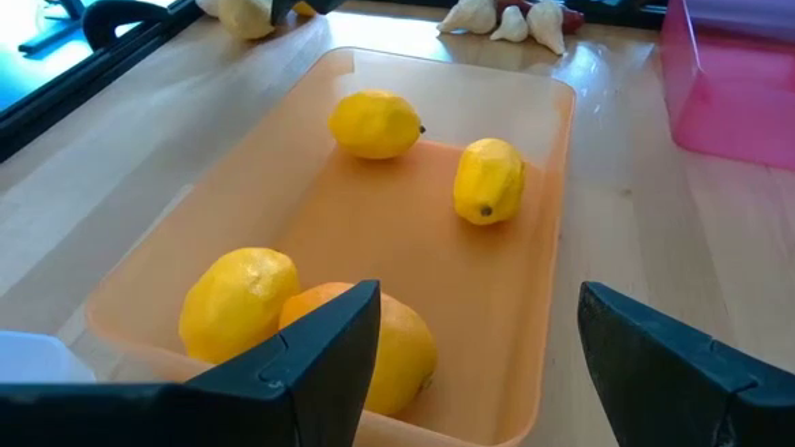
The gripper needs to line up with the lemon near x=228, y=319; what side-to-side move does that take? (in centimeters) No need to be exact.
10 cm to the left
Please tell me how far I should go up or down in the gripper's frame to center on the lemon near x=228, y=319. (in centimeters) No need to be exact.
5 cm down
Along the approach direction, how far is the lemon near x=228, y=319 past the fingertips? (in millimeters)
~73 mm
